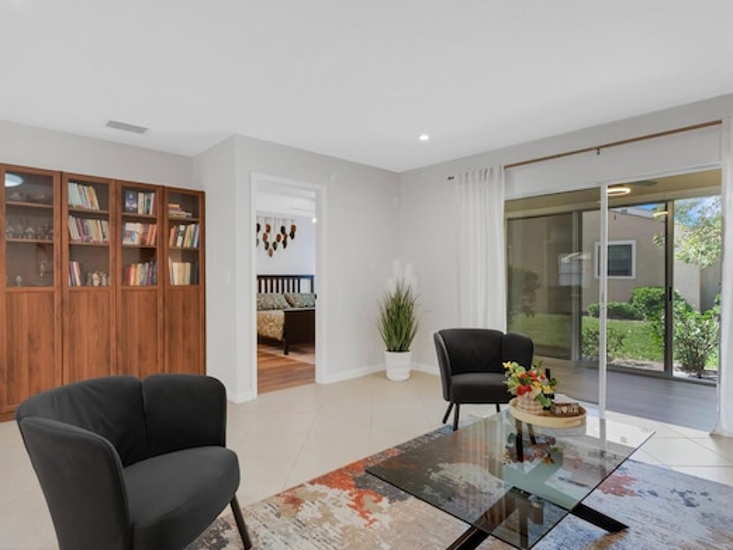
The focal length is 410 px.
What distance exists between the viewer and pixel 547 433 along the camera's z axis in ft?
7.15

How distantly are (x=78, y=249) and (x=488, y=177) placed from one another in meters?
4.15

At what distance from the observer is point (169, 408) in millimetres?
1889

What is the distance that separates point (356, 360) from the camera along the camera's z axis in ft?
16.5

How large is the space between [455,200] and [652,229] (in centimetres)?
248

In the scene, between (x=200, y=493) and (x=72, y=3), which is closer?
(x=200, y=493)

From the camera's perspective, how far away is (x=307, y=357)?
610 cm

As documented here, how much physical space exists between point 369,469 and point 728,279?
308cm

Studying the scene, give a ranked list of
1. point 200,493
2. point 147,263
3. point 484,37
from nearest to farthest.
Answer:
point 200,493 → point 484,37 → point 147,263

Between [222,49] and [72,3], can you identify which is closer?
[72,3]

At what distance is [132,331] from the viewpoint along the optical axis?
4024mm

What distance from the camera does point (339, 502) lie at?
2.20 m

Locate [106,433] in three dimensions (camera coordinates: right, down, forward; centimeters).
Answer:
(-110, 67, 174)

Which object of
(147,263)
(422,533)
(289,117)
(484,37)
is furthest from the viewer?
(147,263)

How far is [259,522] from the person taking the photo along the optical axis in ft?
6.62

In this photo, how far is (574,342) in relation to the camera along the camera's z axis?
4.09m

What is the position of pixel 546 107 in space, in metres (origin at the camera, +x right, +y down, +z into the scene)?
(1.45, -1.35, 3.38)

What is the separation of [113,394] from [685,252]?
230 inches

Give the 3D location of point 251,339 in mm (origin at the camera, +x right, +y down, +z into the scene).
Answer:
(-1145, 644, 4095)

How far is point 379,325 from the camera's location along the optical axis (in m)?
5.29

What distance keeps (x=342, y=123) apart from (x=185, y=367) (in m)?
2.92

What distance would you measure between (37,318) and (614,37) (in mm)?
4728

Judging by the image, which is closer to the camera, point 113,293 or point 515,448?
point 515,448
